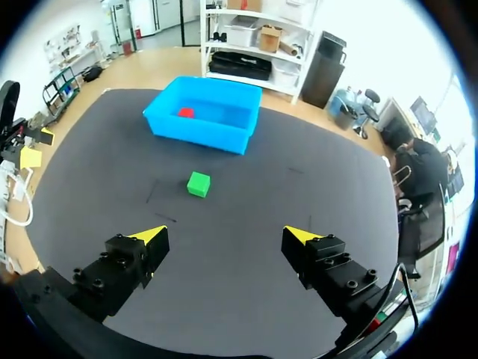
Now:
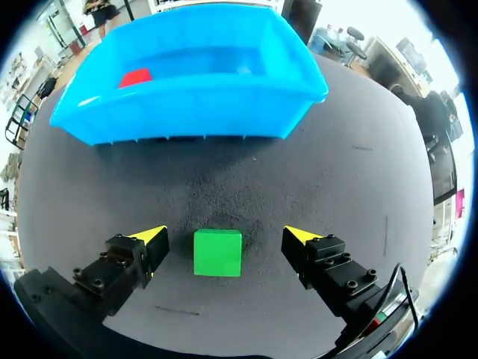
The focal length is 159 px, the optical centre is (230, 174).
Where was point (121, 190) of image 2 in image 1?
[166, 157]
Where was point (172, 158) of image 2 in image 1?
[193, 151]
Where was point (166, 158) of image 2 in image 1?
[191, 151]
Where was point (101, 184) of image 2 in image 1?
[155, 152]
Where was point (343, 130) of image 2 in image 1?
[281, 159]
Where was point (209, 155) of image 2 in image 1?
[208, 154]
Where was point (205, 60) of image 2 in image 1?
[221, 113]
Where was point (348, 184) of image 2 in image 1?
[274, 183]
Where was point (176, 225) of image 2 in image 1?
[186, 175]
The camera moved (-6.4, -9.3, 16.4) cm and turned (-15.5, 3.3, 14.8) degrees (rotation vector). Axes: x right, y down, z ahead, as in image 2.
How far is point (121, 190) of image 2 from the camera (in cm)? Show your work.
Same point in image 1: (166, 157)
Lens distortion: too large to triangulate
Depth ≈ 12.2 cm
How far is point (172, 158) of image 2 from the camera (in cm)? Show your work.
Same point in image 1: (193, 151)
Lens distortion: small
Corrected for the turn = (193, 151) rotated by (15.5, -3.3, -14.8) degrees = (169, 117)
Parallax in y = 117 - 158 = -41 px
Pixels from centre = 117 - 174 = -57 px
Depth = (focal length × move down - pixels from centre × move ahead) / parallax = (159 × (-9.3) - (-57) × 16.4) / (-41) = (-1478.7 - (-934.8)) / (-41) = -543.9 / (-41) = 13.3 cm
